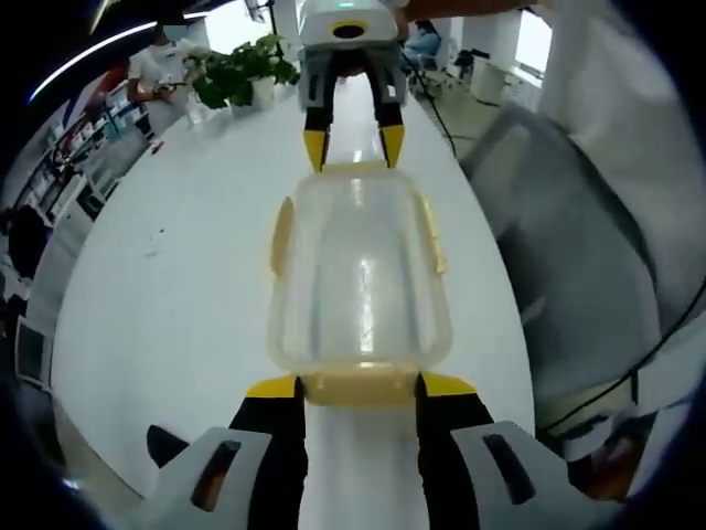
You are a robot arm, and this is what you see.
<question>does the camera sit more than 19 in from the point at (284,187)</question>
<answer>Nope</answer>
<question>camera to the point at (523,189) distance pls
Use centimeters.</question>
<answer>About 29.4 cm</answer>
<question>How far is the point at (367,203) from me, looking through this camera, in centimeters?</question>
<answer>About 24.8 cm</answer>
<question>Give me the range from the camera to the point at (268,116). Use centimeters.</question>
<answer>About 56.9 cm</answer>
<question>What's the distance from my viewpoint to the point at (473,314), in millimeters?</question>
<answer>About 247 mm</answer>
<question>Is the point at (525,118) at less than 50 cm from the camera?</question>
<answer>Yep</answer>
